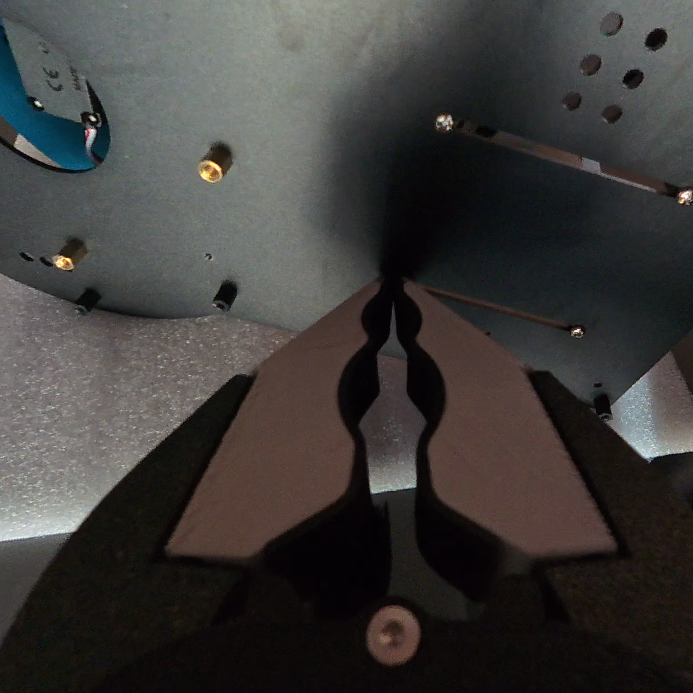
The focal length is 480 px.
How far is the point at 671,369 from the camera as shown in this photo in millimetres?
193

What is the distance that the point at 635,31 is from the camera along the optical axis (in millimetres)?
91

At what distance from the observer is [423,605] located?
0.512 ft

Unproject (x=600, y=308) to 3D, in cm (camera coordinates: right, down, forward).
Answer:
(8.5, -1.2, 14.9)

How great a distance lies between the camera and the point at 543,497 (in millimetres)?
69

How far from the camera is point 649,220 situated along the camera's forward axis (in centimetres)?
12.3

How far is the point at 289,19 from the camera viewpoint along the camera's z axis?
0.10 m

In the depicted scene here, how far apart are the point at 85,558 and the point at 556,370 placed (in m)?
0.16

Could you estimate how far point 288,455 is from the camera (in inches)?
3.14

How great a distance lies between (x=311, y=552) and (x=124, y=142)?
0.12 meters

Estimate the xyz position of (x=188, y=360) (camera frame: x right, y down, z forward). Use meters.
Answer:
(-0.058, 0.005, 0.188)

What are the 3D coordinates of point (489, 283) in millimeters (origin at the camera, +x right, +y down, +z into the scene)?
(48, -21, 151)

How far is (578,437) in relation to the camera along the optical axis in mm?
78

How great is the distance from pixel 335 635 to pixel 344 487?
0.02 meters

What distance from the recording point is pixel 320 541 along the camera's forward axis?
0.07 metres
